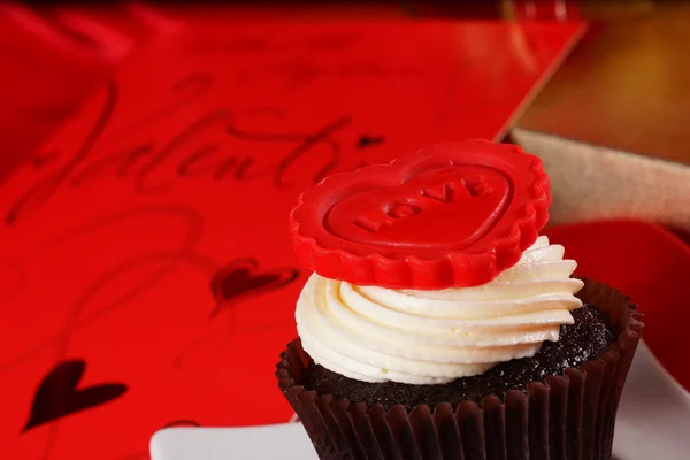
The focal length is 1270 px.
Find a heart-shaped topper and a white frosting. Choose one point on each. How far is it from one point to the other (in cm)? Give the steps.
Heart-shaped topper: pixel (424, 216), depth ≈ 25.2 cm
White frosting: pixel (438, 321), depth ≈ 24.8 cm
Offset across the image ≈ 2.1 cm
Depth offset = 25.2 − 24.8 = 0.4 cm
Straight-line distance = √(offset across the image² + depth offset²) = √(2.1² + 0.4²) = 2.1 cm
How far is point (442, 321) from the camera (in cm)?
24.7
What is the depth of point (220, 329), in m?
0.321
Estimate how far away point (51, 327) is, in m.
0.334
